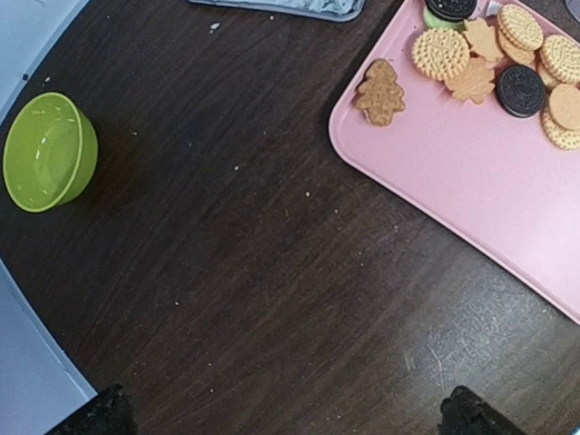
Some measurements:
Distance from the claw tips to the pink tray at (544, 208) is estimated at 28 cm.
The lateral and vertical move bringing the gripper in line with the lime-green bowl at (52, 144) is 25 cm to the left and 2 cm up.
